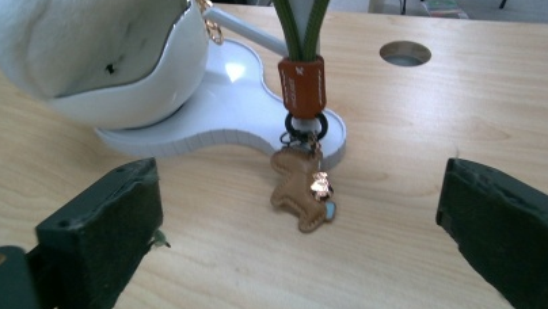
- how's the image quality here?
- bright but a bit soft and grainy
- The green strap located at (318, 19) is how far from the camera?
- 146 mm
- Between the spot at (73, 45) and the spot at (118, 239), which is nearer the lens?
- the spot at (118, 239)
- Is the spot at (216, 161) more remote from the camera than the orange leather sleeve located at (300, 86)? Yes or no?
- yes
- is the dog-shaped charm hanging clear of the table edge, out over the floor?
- No, it's over the wooden tabletop.
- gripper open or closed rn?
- open, jaws wide apart
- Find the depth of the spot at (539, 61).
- 270 mm
